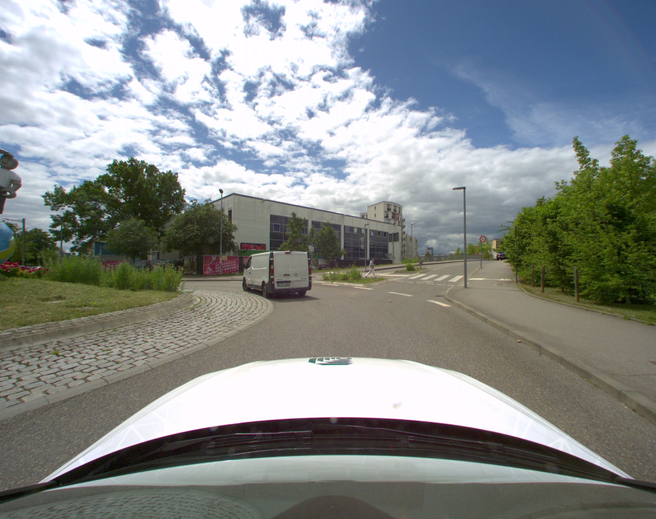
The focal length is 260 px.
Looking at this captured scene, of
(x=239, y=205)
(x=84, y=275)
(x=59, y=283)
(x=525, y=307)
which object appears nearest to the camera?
(x=525, y=307)

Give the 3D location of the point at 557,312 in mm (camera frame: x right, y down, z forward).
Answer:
(5814, 1335, 6761)

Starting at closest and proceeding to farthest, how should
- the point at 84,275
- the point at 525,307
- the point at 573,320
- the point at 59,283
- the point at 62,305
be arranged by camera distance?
the point at 573,320 < the point at 62,305 < the point at 525,307 < the point at 59,283 < the point at 84,275

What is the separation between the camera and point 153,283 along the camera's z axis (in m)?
10.9

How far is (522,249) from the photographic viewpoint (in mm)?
14392

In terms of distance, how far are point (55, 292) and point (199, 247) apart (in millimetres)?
18462

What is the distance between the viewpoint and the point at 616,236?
8257mm

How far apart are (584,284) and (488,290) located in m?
3.63

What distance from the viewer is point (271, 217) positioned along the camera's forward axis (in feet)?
127

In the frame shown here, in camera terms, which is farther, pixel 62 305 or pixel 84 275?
pixel 84 275

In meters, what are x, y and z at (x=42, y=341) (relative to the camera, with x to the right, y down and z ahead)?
(-4.88, 1.38, 4.48)

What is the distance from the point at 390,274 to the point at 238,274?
14505 millimetres

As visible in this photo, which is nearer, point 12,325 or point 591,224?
point 12,325

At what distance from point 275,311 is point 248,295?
448 cm

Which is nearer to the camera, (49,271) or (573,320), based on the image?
(573,320)

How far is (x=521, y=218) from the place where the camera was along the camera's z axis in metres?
15.0

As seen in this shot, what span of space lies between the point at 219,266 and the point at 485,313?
24998mm

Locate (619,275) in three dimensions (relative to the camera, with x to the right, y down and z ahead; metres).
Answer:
(8.26, 0.44, 7.57)

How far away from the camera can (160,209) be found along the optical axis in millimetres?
42199

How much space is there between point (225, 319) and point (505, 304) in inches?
319

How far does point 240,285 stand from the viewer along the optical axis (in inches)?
692

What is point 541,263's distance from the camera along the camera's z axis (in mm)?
11544

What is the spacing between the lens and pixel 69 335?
188 inches
